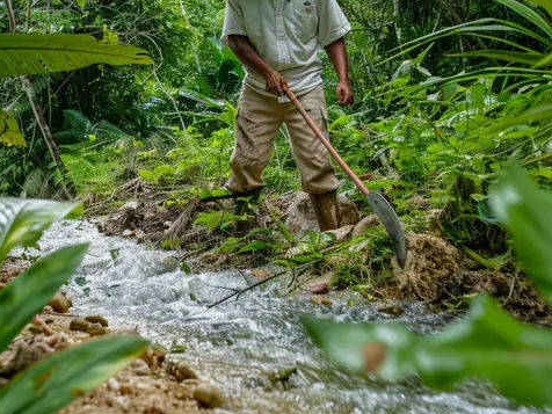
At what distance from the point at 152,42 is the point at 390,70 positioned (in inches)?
152

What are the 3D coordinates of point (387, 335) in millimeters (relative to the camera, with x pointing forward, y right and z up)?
(486, 98, -112)

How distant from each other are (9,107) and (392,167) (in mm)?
5682

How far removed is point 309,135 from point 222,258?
3.06 feet

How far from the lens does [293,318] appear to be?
222cm

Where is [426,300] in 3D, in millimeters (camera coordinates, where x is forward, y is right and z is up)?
(2256, 610, -379)

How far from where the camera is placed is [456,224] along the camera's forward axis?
7.93 feet

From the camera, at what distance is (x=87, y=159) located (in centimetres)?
680

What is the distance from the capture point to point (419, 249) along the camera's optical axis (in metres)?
2.35

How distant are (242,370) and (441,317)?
0.89 metres

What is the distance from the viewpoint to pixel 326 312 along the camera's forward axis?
2281 millimetres

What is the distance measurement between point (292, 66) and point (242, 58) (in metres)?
0.32

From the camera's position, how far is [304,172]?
3327mm

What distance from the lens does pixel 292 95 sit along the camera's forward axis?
10.6 feet

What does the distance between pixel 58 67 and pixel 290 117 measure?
1637 mm

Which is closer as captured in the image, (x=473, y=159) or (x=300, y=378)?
(x=300, y=378)

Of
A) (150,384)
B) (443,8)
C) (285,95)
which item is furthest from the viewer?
(443,8)

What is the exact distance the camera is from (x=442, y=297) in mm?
2246

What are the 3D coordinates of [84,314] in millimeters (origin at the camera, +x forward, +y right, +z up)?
(2170, -760, -424)

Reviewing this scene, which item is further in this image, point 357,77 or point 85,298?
point 357,77

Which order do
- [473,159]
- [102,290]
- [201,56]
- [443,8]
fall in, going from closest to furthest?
1. [473,159]
2. [102,290]
3. [443,8]
4. [201,56]

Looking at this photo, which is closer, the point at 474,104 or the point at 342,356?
the point at 342,356

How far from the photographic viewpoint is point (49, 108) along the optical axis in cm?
764
